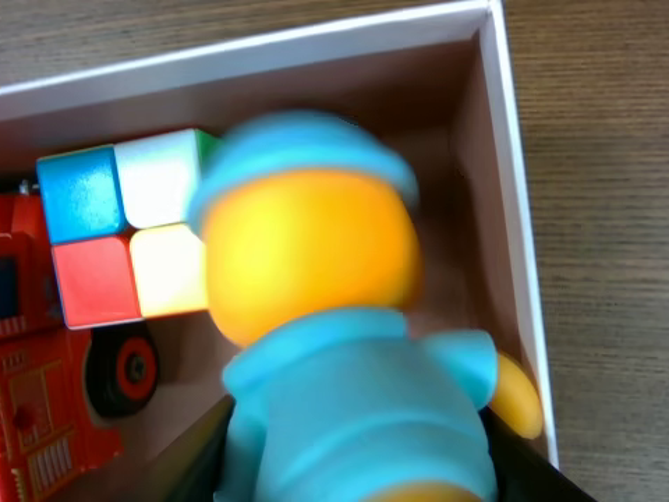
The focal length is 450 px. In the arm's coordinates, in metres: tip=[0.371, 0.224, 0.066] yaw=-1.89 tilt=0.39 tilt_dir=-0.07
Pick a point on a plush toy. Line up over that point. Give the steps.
Plush toy: pixel (356, 424)
Spot straight below the gripper: (374, 333)
Error right in the image ≈ 0.004 m
Error up in the image ≈ 0.012 m (as if seen from straight overhead; perspective puts the point's pixel below the landing spot)
Image right, in the arm's axes = (cos(yaw), sin(yaw)) = (cos(-1.89), sin(-1.89)) = (-0.314, -0.949)
Image up, in the arm's axes = (-sin(yaw), cos(yaw)) = (0.949, -0.314)
Move = error right * image right + error up * image up = 0.004 * (-0.314, -0.949) + 0.012 * (0.949, -0.314) = (0.010, -0.008) m
Target = tip + move = (0.371, 0.224) + (0.010, -0.008) = (0.381, 0.216) m
Distance to move = sqrt(0.010^2 + (-0.008)^2) = 0.013 m
Lined up before the move (within 0.02 m)? 0.013 < 0.02, so yes
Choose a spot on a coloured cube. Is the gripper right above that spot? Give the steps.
Coloured cube: pixel (158, 159)
Spot straight below the gripper: (374, 333)
Error right in the image ≈ -0.056 m
Error up in the image ≈ 0.057 m
Image right, in the arm's axes = (cos(yaw), sin(yaw)) = (cos(-1.89), sin(-1.89)) = (-0.314, -0.949)
Image up, in the arm's axes = (-sin(yaw), cos(yaw)) = (0.949, -0.314)
Move = error right * image right + error up * image up = -0.056 * (-0.314, -0.949) + 0.057 * (0.949, -0.314) = (0.072, 0.035) m
Target = tip + move = (0.371, 0.224) + (0.072, 0.035) = (0.443, 0.259) m
Distance to move = sqrt(0.072^2 + 0.035^2) = 0.080 m
Lined up (within 0.02 m)? 0.080 >= 0.02, so no
